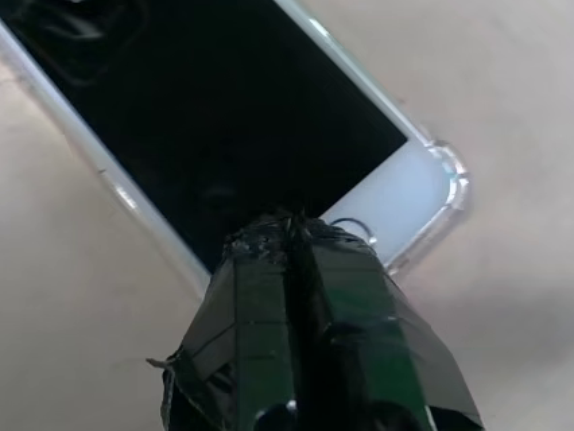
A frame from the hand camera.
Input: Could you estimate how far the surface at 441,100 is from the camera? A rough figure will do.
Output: roughly 0.12 m
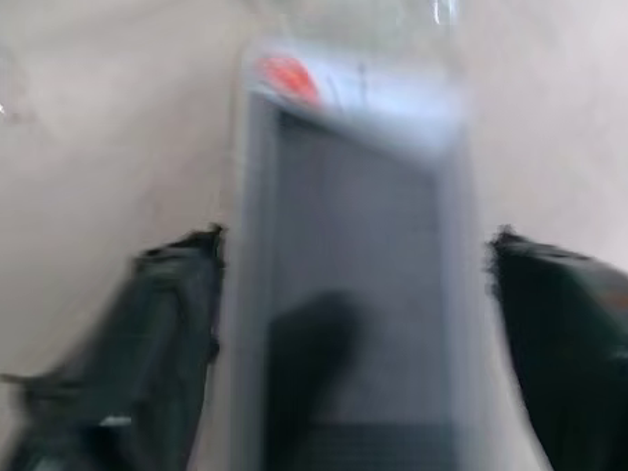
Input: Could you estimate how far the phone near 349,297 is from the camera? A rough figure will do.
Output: roughly 0.12 m
